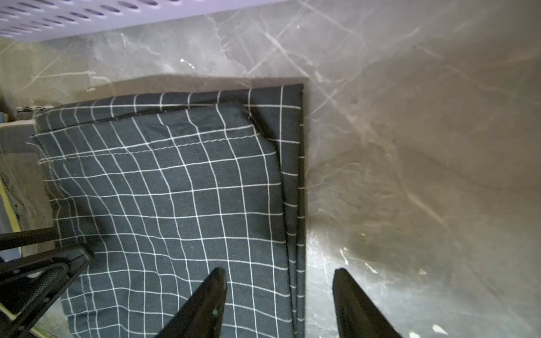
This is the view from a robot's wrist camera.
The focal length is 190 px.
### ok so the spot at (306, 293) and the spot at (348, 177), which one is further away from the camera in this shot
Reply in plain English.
Comparing the spot at (306, 293) with the spot at (348, 177), the object at greater depth is the spot at (306, 293).

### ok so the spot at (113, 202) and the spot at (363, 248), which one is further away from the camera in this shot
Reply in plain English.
Comparing the spot at (113, 202) with the spot at (363, 248), the object at greater depth is the spot at (113, 202).

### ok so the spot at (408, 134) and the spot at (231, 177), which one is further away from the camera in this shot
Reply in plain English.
Comparing the spot at (408, 134) with the spot at (231, 177), the object at greater depth is the spot at (231, 177).

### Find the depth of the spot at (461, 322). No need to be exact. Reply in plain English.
From the viewpoint of this photo, the spot at (461, 322) is 4 in away.

